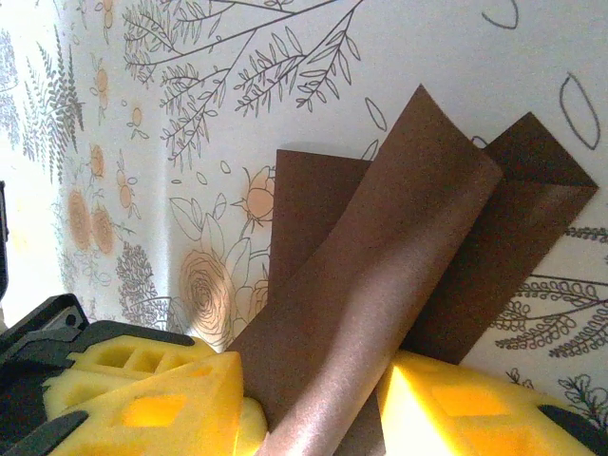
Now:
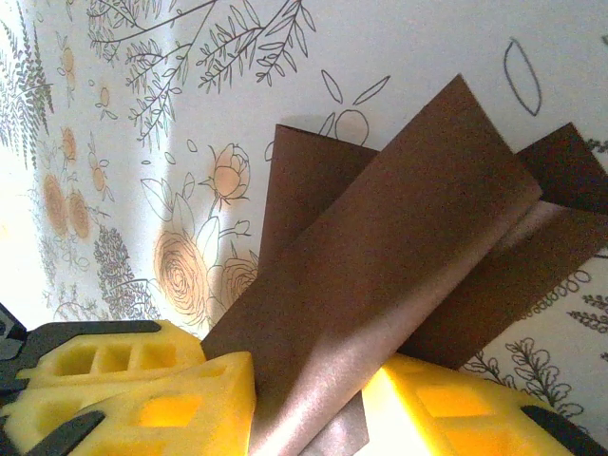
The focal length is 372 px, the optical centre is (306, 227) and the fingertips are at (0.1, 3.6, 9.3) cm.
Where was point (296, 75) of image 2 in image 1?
[339, 102]
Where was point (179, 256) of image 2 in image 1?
[206, 275]
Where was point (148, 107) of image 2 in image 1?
[182, 128]
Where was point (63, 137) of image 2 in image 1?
[91, 154]
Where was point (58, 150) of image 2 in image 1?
[85, 167]
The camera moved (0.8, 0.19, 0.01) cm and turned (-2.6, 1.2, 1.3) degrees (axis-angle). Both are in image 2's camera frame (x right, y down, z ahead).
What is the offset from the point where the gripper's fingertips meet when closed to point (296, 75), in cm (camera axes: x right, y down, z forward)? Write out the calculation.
Match in image 1: (339, 102)
Lens distortion: small
Without the rotation = (339, 102) rotated by (2.6, -1.2, -1.3) degrees = (329, 82)
Disparity in x = 329 − 296 = 33 px
Pixels from centre = 329 − 306 = 23 px
Depth = (focal length × move right − pixels from centre × move ahead) ÷ disparity = (372 × 0.8 − 23 × 0.01) ÷ 33 = (297.6 − 0.23) ÷ 33 = 297.37 ÷ 33 = 9.0 cm
Right of the camera = (x − centre x) × depth ÷ focal length = (296 − 306) × 9.0 ÷ 372 = -0.2 cm
Down from the camera = (y − centre y) × depth ÷ focal length = (75 − 227) × 9.0 ÷ 372 = -3.7 cm
From the fingertips = (right, down, depth) − fingertips = (-0.2, -3.7, 9.0) − (0.1, 3.6, 9.3) = (-0.3, -7.3, -0.3) cm
Would the fingertips close on that exact spot? no
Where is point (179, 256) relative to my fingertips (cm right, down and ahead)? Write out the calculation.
Match in image 1: (206, 275)
Lens distortion: small
Without the rotation = (206, 275) rotated by (2.6, -1.2, -1.3) degrees = (199, 260)
Disparity in x = 199 − 179 = 20 px
Pixels from centre = 199 − 306 = -107 px
Depth = (focal length × move right − pixels from centre × move ahead) ÷ disparity = (372 × 0.8 − (-107) × 0.01) ÷ 20 = (297.6 − (-1.07)) ÷ 20 = 298.67 ÷ 20 = 14.9 cm
Right of the camera = (x − centre x) × depth ÷ focal length = (179 − 306) × 14.9 ÷ 372 = -5.1 cm
Down from the camera = (y − centre y) × depth ÷ focal length = (256 − 227) × 14.9 ÷ 372 = 1.2 cm
From the fingertips = (right, down, depth) − fingertips = (-5.1, 1.2, 14.9) − (0.1, 3.6, 9.3) = (-5.2, -2.4, 5.6) cm
Would the fingertips close on that exact spot? no
